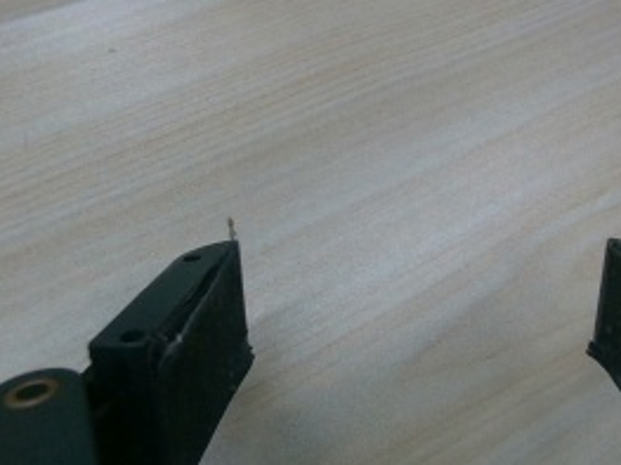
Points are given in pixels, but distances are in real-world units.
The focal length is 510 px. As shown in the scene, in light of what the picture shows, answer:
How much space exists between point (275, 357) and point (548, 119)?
102 mm

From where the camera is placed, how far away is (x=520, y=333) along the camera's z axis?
11.6 centimetres

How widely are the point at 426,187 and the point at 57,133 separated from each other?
9.6 centimetres

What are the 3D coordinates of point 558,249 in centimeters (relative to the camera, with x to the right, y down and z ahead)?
(6.4, 0.4, 12.5)

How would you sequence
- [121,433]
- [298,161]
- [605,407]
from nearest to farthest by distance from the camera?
[121,433] → [605,407] → [298,161]

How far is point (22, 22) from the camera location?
0.518 ft

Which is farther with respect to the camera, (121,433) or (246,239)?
(246,239)

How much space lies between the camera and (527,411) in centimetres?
10.9

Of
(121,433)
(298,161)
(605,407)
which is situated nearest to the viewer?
(121,433)

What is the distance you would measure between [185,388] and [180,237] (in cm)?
6.1

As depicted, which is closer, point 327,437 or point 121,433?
point 121,433

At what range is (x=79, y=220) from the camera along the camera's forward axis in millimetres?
131

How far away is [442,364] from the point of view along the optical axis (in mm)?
114

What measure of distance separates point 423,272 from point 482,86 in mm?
63

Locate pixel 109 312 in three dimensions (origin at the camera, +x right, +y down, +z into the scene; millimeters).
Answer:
(-44, 18, 122)

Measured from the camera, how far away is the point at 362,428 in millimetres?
109

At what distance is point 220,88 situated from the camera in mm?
148

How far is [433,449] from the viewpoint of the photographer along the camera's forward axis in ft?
0.350

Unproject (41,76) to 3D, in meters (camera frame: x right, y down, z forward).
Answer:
(-0.072, -0.042, 0.150)

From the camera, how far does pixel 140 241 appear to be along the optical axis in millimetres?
129

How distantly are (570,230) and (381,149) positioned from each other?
55 millimetres

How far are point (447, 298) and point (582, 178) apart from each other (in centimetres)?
5.4

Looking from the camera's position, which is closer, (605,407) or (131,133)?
(605,407)
